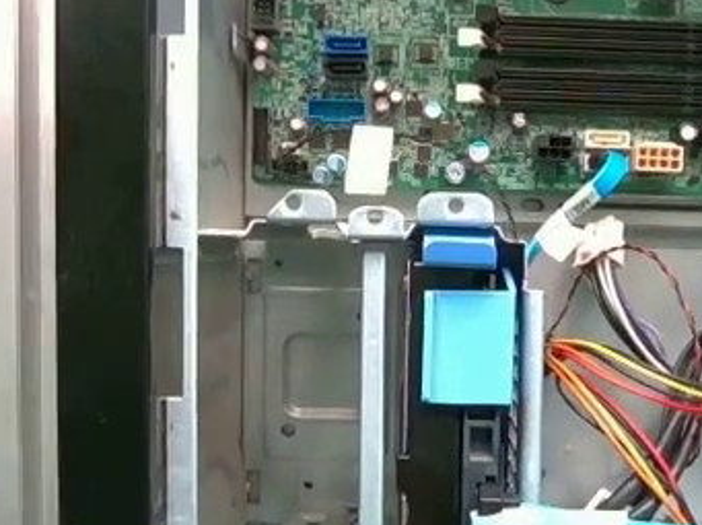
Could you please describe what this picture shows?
It shows the inside of an open computer case, with a green circuit board at the top, a black and blue drive holder below it, and colourful cables on the right.
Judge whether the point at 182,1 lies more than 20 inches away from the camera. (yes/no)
no
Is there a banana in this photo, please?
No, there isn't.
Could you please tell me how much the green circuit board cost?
I can't tell its price from the photo.
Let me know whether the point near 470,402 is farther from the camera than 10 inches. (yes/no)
no
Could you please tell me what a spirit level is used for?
A spirit level is used to check whether a surface is perfectly horizontal or vertical.
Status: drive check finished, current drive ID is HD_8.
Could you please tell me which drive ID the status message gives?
The drive ID given is HD_8.
